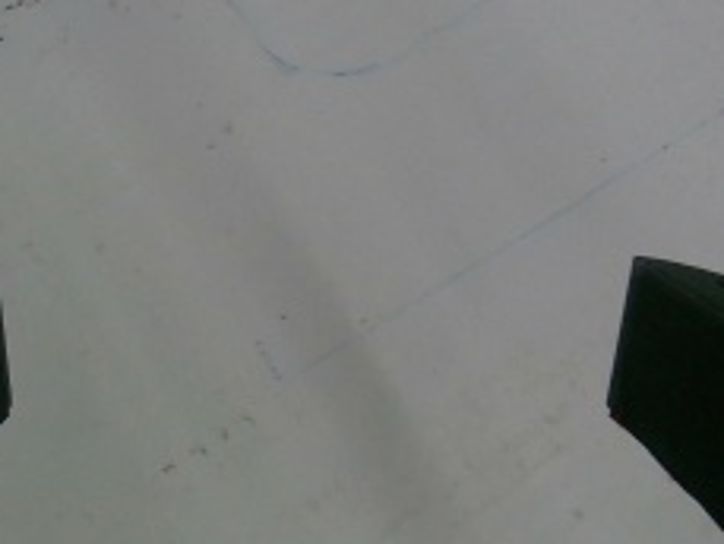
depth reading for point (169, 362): 215 millimeters
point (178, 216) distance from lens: 218 millimeters
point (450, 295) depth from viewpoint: 228 millimeters
